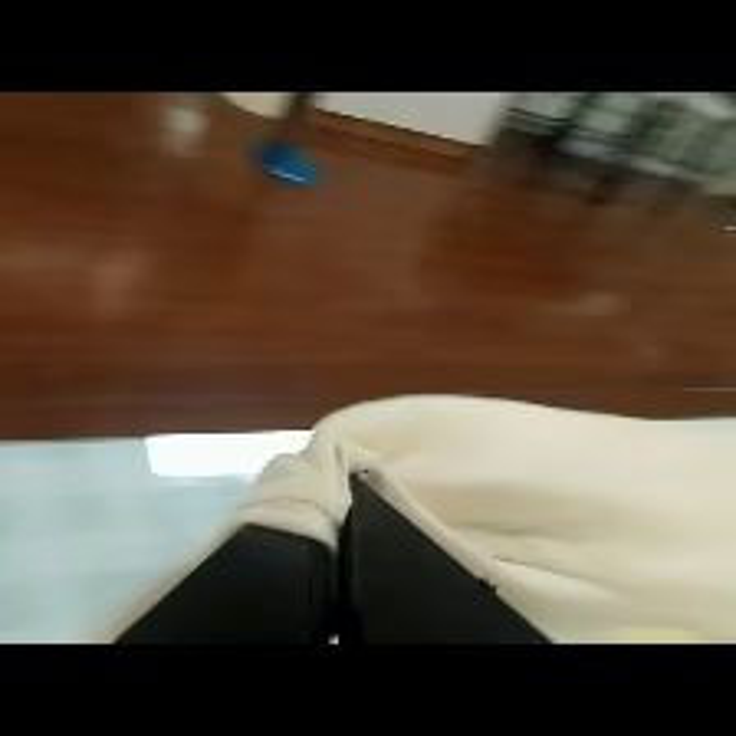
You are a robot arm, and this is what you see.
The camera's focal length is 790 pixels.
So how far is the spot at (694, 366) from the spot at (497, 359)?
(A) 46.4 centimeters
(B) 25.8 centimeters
A

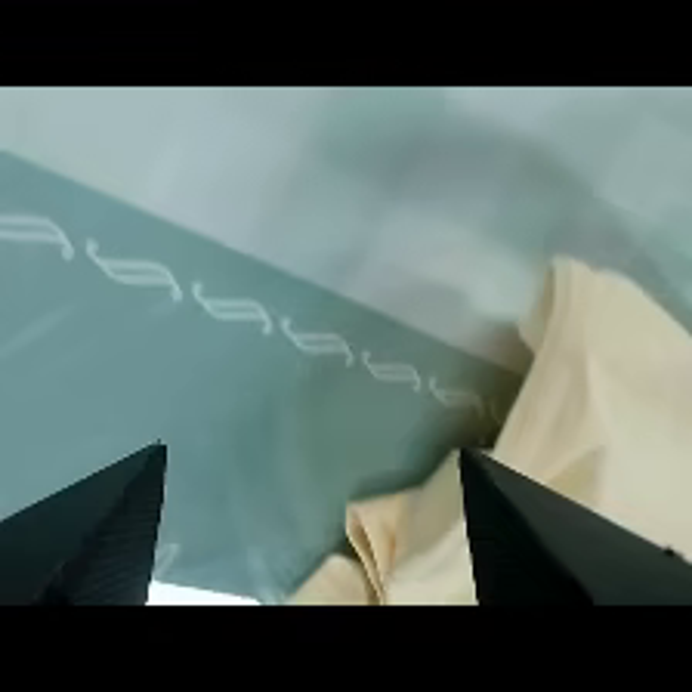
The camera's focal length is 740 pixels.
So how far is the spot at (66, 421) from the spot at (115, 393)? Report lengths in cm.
1.7 centimeters.

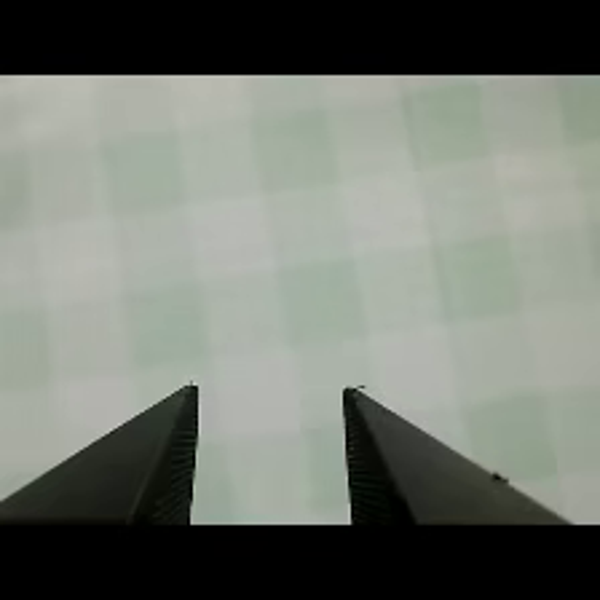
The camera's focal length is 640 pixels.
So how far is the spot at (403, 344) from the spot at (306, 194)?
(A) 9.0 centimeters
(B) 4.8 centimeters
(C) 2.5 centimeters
A

